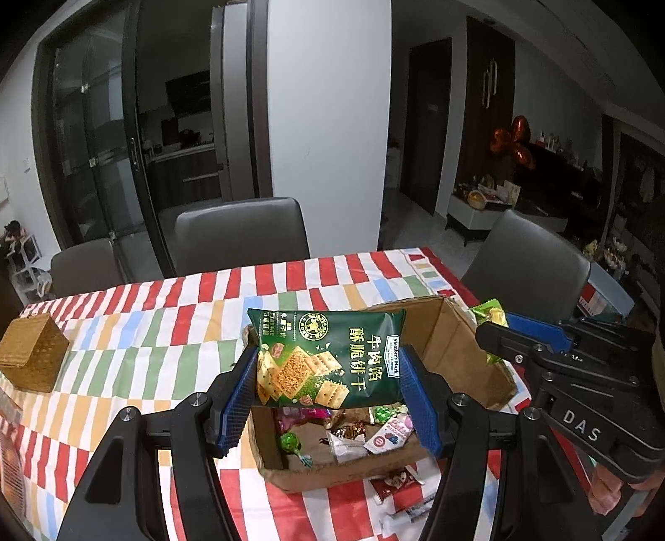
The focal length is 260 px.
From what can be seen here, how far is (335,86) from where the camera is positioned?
97.9 cm

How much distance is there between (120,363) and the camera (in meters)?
0.33

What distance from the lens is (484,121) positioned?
1818mm

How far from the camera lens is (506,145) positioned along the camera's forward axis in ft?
6.00

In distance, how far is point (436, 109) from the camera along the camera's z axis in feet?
7.36

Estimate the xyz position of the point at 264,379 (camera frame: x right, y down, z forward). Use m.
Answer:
(-0.029, 0.047, 0.102)

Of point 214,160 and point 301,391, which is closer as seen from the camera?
point 301,391

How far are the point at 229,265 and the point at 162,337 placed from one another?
29.6cm

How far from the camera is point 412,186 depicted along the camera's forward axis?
122.00 inches

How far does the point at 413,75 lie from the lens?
2457mm

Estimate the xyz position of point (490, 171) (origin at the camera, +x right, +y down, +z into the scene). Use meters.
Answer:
(1.610, -1.029, 2.133)

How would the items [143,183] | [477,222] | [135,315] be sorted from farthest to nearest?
[477,222], [143,183], [135,315]

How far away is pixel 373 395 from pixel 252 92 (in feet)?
4.08

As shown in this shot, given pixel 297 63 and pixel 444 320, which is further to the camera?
pixel 297 63

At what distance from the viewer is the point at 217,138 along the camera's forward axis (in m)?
1.21

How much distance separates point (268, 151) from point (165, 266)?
3.160 feet

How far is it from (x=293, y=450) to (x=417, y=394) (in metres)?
0.24
